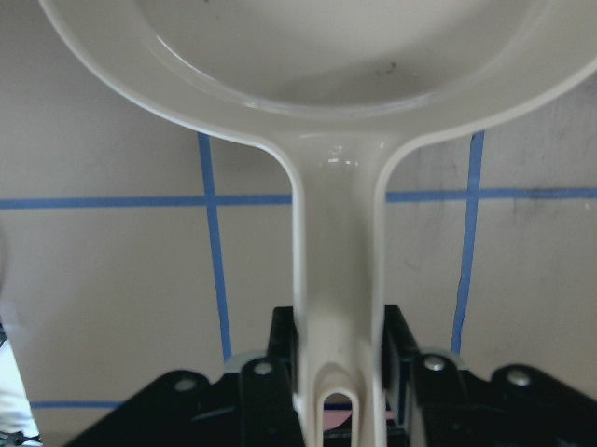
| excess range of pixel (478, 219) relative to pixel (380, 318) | 0.25 metres. |
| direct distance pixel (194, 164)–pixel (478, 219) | 0.25 metres. |
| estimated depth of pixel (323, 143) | 0.15 metres. |
